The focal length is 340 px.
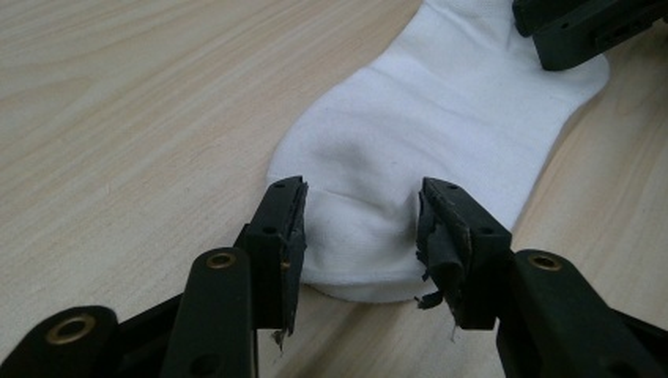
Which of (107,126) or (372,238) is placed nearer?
(372,238)

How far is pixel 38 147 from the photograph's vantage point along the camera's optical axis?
119 millimetres

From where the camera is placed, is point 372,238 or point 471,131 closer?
point 372,238

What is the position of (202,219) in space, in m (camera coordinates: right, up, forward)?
(-0.044, -0.010, 0.113)

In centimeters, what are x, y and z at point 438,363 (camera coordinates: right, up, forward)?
(3.1, -5.1, 9.9)

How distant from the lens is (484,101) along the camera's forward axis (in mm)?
149

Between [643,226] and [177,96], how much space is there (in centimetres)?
19.1

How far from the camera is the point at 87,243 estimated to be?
0.105 m

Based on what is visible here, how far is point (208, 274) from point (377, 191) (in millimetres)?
56

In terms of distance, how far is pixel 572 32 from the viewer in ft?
0.472

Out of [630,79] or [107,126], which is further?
[630,79]

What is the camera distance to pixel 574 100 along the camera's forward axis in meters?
0.160

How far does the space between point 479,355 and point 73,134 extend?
0.157m

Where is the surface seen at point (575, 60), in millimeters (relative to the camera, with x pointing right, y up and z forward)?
(109, 58, 152)

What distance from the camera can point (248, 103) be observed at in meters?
0.140

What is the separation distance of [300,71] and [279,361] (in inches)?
4.56

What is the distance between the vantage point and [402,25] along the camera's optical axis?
0.177 metres

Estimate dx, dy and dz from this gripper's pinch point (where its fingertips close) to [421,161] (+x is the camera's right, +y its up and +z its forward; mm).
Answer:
(20, 17, 1)

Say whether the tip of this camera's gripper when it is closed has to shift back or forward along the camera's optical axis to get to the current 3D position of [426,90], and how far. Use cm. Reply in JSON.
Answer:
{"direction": "forward", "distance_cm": 3.3}

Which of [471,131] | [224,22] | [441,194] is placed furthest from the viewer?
[224,22]

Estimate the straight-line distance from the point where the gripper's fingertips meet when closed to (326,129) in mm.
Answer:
30

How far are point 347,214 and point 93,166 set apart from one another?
0.299 ft

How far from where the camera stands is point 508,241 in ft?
0.222

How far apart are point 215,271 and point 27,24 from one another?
16.4 cm

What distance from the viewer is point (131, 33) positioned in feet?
0.500

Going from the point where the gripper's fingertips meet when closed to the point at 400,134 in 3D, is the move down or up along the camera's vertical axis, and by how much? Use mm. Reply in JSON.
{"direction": "up", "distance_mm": 27}

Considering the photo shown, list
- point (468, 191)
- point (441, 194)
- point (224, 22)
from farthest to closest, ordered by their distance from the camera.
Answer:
point (224, 22), point (468, 191), point (441, 194)
